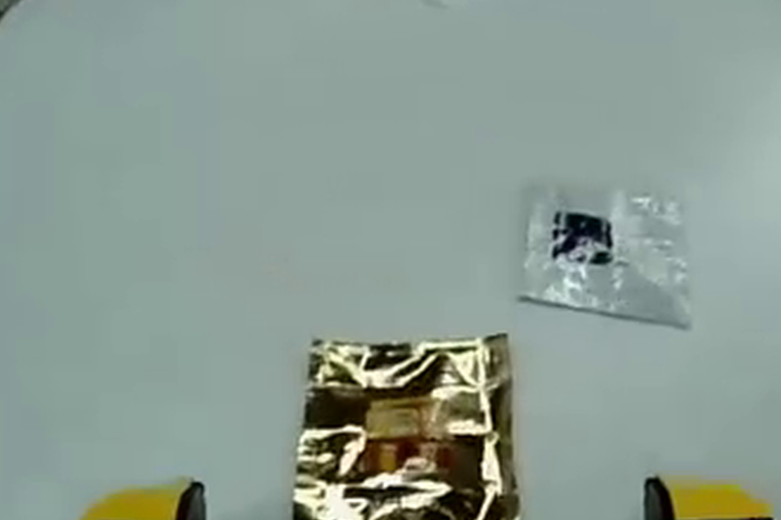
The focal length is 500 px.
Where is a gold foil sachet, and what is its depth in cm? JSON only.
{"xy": [408, 436], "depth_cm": 14.1}
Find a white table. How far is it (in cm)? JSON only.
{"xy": [197, 117], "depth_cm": 24.1}
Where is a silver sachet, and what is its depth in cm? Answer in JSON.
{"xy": [611, 254], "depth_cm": 17.6}
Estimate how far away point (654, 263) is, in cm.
17.2
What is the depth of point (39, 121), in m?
0.264
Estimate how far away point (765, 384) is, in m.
0.140
